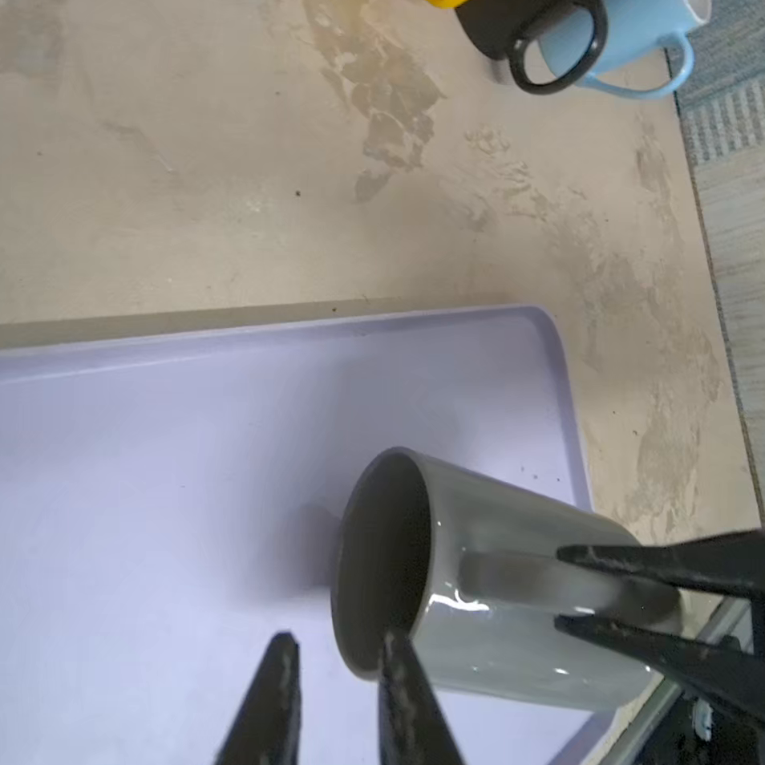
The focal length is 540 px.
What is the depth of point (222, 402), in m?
0.227
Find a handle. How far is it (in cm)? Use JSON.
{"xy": [443, 0], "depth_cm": 31.6}
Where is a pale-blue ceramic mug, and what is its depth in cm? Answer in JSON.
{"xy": [662, 0], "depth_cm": 37.7}
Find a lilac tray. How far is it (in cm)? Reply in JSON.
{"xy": [91, 501], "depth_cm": 19.1}
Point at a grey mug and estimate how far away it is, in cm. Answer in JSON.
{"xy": [449, 571], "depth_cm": 18.3}
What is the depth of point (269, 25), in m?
0.274
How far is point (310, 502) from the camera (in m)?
0.246
